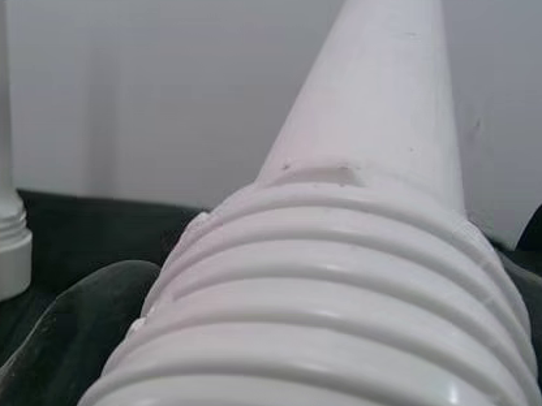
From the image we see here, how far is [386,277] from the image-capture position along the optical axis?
0.055m

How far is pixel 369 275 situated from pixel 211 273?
17 millimetres

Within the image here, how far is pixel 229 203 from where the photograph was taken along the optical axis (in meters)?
0.068

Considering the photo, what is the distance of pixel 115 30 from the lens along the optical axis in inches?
17.34

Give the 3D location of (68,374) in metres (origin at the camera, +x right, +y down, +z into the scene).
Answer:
(-0.023, 0.020, 0.059)

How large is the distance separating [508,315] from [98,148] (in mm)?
439

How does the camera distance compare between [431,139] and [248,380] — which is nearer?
[248,380]

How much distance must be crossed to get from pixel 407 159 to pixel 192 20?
40.2 centimetres

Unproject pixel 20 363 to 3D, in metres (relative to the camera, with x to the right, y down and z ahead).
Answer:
(-0.030, 0.019, 0.059)

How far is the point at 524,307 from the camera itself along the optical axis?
6.7cm

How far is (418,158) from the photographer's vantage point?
3.33 inches

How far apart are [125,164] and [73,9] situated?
0.443 ft

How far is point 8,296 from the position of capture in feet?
0.942

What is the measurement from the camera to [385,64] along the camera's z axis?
11.4cm

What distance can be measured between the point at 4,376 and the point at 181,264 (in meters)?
0.024

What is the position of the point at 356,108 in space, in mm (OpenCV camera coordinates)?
(15, -17, 96)

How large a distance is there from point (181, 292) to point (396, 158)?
0.040 metres

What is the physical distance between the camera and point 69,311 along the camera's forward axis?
0.218ft

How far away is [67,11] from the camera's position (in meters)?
0.435

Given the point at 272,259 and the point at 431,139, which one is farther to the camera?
the point at 431,139

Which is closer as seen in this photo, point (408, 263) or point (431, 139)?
point (408, 263)
